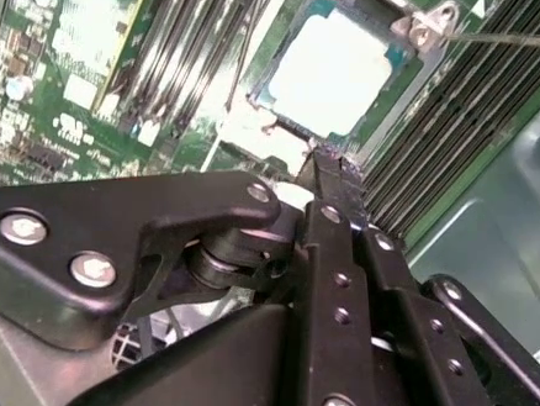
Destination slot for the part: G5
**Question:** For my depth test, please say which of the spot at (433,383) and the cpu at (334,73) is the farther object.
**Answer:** The cpu at (334,73) is the more distant one.

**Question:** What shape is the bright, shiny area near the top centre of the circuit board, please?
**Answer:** It is roughly square, and appears tilted in the photo.

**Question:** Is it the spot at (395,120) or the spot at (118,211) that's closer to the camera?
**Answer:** The spot at (118,211).

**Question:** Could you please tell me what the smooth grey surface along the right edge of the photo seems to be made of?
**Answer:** It seems to be made of metal.

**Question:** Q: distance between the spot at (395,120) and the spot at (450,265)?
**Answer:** About 7.3 cm.

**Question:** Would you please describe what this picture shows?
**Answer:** A black robotic gripper reaches over a green circuit board with a bright, square processor-like part and rows of long dark slots on either side.

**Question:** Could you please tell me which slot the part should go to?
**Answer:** The part should go to slot G5.

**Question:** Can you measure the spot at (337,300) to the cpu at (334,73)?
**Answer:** I get 14.5 cm.

